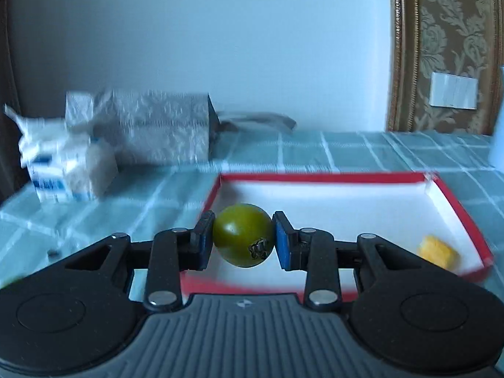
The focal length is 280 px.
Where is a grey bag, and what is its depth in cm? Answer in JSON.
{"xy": [159, 128], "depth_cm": 46.5}
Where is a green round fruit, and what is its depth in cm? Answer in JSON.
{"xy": [243, 230], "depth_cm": 12.1}
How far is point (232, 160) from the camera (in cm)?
47.8
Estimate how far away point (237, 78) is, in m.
0.721
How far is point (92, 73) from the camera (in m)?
0.748
